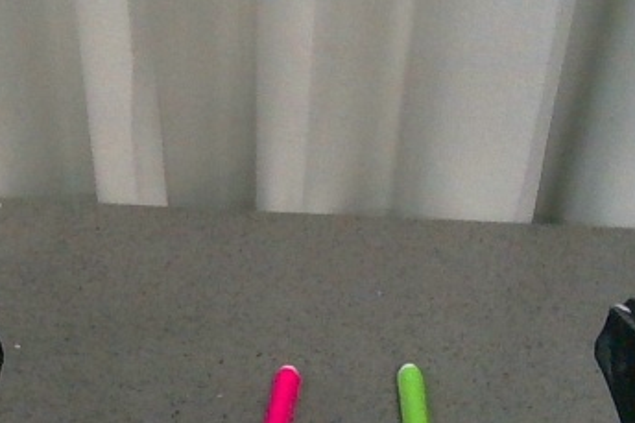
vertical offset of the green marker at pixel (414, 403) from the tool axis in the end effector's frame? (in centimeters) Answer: 27.9 down
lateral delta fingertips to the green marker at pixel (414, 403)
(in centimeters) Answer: 10.3 right
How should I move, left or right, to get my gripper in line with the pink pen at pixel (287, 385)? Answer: right
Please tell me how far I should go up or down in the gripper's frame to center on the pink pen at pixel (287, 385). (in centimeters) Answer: 28.1 down
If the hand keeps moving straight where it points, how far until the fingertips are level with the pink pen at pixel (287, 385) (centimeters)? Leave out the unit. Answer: 24.6
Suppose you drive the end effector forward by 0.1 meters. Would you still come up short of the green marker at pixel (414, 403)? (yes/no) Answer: Yes
